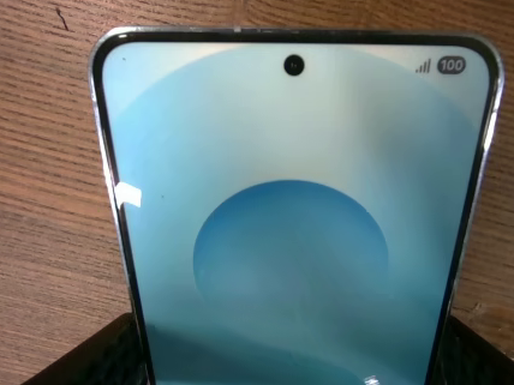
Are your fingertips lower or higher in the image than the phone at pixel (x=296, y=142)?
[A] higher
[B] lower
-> [B] lower
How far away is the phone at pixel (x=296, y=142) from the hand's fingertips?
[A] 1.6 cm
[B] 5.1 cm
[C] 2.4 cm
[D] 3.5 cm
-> [B] 5.1 cm
